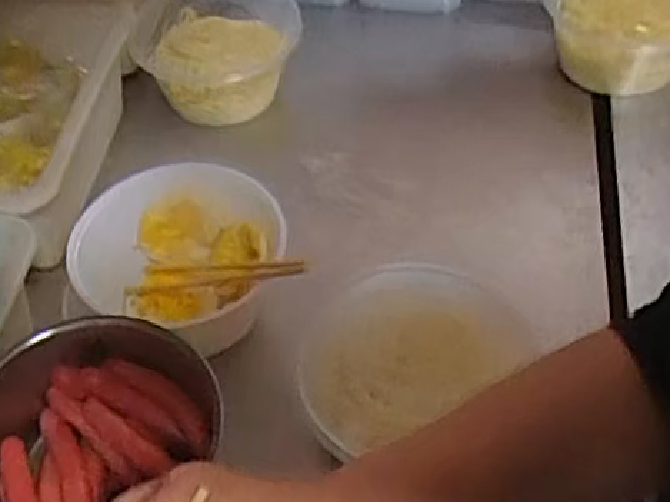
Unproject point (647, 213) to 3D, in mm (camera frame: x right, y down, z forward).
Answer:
(278, -32, 790)

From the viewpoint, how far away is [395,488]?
1.351ft

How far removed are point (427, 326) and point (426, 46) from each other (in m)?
0.44

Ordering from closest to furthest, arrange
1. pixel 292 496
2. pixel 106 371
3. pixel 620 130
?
pixel 292 496 < pixel 106 371 < pixel 620 130

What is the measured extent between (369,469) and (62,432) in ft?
0.90

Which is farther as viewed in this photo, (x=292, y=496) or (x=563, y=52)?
(x=563, y=52)

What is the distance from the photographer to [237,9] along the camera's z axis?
0.88m

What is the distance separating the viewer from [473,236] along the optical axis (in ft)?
2.53

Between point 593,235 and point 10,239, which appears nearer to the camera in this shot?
point 10,239

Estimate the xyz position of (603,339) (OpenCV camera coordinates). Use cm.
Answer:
(13.8, 4.6, 45.1)

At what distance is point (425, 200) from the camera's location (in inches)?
31.39

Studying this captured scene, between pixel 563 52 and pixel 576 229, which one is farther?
pixel 563 52

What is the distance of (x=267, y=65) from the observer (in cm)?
80.6

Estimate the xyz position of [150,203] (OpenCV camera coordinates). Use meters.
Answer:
(-0.152, -0.039, 0.691)

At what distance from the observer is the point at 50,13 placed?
81.2 cm

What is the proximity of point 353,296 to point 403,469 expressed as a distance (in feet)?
0.71

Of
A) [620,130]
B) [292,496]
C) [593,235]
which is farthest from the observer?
[620,130]

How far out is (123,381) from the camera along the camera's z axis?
60.4cm

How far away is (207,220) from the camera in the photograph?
2.321 feet

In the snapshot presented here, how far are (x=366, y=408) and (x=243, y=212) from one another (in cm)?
20.0

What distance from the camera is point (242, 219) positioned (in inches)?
27.77

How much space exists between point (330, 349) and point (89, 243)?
0.783ft

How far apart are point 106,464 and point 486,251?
37.4 centimetres
